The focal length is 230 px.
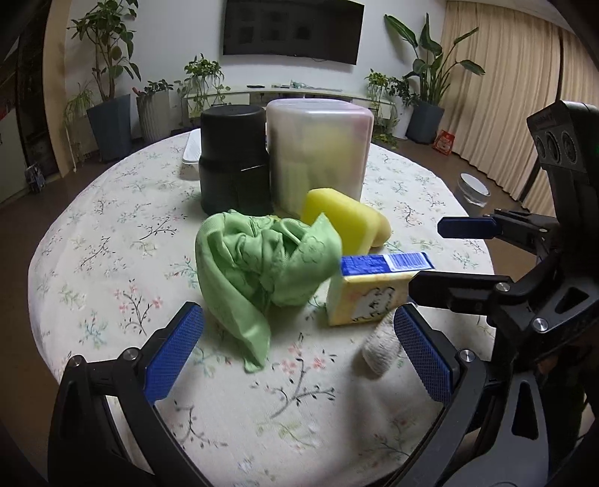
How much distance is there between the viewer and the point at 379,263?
14.5cm

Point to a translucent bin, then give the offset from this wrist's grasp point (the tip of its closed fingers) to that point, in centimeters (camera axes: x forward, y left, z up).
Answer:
[319,153], offset (8.0, -2.0, 11.7)

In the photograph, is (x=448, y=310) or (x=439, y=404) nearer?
(x=439, y=404)

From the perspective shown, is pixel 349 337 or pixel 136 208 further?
pixel 136 208

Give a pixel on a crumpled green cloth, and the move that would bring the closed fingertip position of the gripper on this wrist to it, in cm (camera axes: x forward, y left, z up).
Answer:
[258,262], offset (-1.4, 2.0, 2.3)

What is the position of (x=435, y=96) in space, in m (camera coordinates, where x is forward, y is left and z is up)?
(1.955, -1.597, 1.666)

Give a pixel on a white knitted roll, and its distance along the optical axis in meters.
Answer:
(382, 349), 0.127 meters

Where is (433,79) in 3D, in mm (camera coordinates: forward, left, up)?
(1824, -1544, 1821)

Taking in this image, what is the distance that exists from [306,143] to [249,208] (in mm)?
90

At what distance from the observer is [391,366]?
0.456 ft

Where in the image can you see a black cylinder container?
[234,165]

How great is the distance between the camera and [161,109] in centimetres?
135.5

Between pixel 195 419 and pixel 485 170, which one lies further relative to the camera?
pixel 485 170

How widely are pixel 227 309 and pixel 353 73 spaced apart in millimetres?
2618

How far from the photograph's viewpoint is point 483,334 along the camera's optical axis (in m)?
0.154

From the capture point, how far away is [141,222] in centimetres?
22.7

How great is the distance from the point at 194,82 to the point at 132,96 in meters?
0.620

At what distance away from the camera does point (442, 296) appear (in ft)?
0.307

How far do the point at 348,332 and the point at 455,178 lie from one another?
2.180 metres

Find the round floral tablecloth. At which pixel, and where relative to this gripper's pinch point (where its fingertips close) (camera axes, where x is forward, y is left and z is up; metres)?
(112, 262), offset (0.049, 0.189, 0.011)

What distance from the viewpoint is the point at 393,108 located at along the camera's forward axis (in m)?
2.018

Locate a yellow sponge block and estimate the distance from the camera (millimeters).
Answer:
(340, 221), 186 millimeters

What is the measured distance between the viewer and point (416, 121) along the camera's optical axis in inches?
84.84
